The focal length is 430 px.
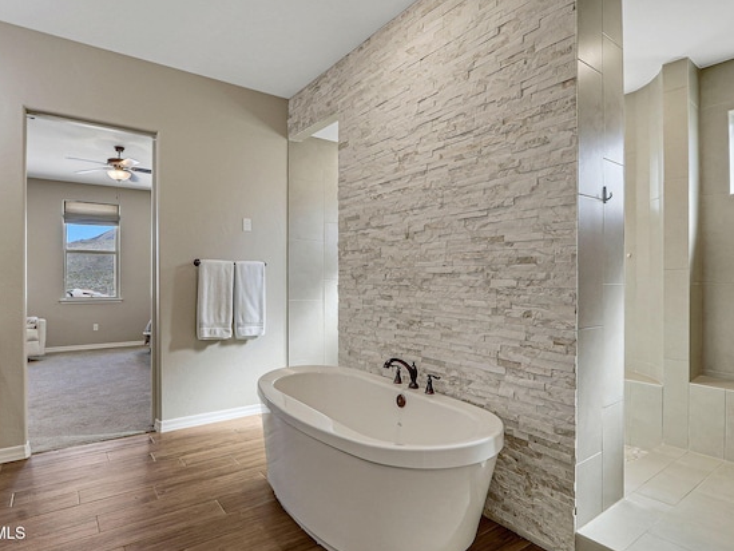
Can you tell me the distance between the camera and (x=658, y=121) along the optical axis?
10.2ft

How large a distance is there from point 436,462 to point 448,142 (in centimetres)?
167

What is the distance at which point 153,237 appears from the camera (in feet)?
11.5

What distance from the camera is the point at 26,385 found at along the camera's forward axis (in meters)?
2.86

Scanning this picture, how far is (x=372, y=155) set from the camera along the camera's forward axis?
2993 millimetres

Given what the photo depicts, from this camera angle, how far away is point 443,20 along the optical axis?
246cm

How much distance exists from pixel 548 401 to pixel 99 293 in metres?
7.47

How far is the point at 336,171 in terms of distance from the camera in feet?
14.4

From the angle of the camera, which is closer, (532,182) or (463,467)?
(463,467)

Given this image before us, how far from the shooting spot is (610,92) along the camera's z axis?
6.74 ft

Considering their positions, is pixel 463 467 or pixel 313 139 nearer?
pixel 463 467

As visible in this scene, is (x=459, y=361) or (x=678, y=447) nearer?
(x=459, y=361)

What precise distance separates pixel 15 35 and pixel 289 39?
182 centimetres

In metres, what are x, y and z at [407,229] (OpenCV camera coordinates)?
(0.25, -0.29, 2.70)

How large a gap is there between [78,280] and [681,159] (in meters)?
8.04

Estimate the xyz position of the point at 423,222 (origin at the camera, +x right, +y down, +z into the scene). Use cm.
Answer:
(34, -32, 258)

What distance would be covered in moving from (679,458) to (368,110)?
3.05 meters

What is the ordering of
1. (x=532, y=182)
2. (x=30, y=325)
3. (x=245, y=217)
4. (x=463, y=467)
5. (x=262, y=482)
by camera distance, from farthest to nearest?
(x=30, y=325) > (x=245, y=217) > (x=262, y=482) > (x=532, y=182) > (x=463, y=467)

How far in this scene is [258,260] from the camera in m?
3.88

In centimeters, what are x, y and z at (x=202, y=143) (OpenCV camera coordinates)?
(-139, -111, 357)

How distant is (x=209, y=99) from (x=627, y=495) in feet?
13.1

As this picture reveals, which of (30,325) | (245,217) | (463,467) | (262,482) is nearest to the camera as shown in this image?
(463,467)

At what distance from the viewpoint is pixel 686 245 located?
9.57 feet
